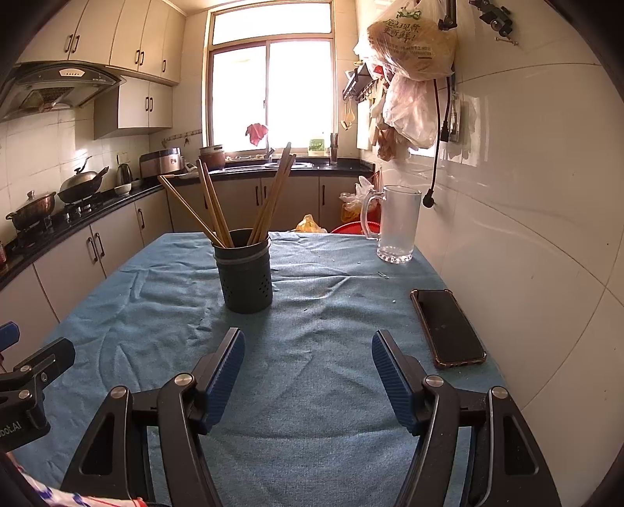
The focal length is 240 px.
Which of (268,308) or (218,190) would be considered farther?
(218,190)

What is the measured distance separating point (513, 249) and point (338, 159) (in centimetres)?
171.5

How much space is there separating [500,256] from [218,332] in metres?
0.515

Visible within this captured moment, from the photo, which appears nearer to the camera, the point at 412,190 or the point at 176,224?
the point at 412,190

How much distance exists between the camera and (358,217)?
127.2 cm

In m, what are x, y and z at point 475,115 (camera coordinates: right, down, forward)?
(0.385, -0.353, 0.359)

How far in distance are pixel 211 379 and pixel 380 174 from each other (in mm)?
1364

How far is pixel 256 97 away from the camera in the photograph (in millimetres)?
1684

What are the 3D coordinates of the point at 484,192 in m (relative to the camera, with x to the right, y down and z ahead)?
(0.383, -0.167, 0.397)

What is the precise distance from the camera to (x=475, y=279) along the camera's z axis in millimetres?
449

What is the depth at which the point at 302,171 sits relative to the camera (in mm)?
1396

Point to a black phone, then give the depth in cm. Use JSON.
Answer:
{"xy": [449, 328], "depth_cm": 29.0}

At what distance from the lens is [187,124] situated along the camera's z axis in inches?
66.44

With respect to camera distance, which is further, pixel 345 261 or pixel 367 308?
pixel 345 261

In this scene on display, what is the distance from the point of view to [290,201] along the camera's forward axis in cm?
149.6

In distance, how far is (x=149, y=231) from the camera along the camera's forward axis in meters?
1.321

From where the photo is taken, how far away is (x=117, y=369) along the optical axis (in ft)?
0.707

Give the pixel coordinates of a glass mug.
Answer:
(398, 224)

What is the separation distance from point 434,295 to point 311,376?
246 mm
